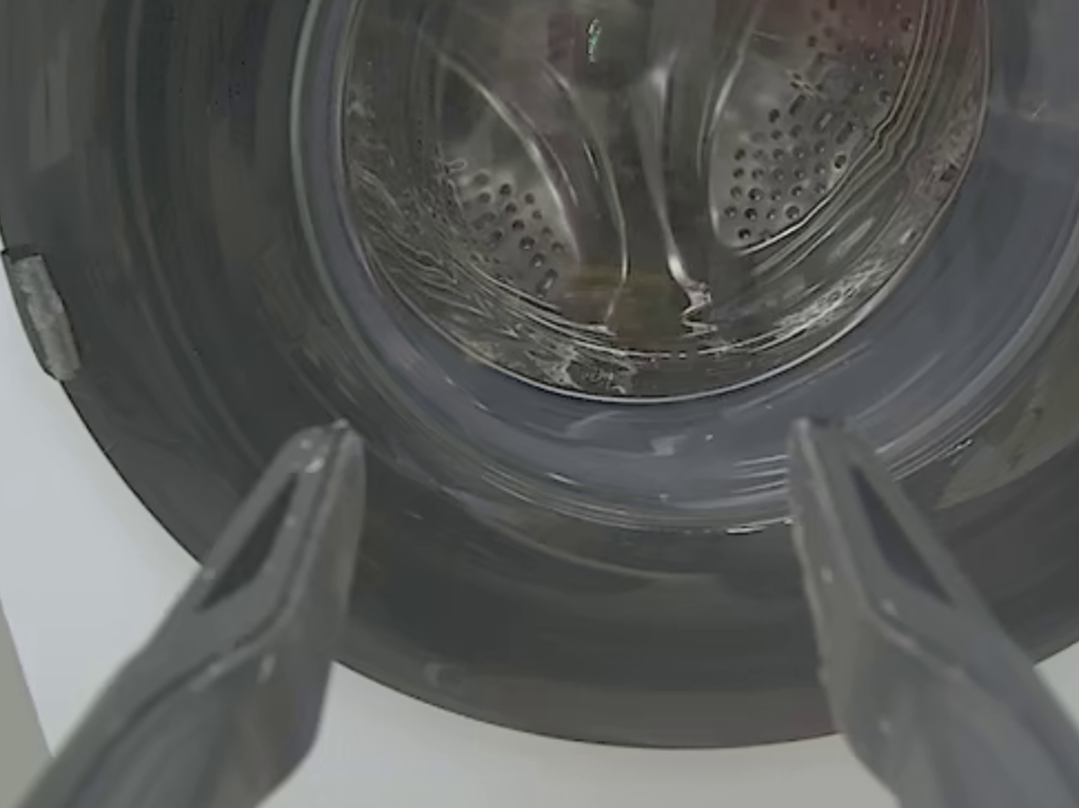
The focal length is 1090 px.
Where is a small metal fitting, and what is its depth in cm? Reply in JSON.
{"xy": [38, 316], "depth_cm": 37.8}
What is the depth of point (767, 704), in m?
0.47
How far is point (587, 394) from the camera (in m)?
0.51
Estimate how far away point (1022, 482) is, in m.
0.43
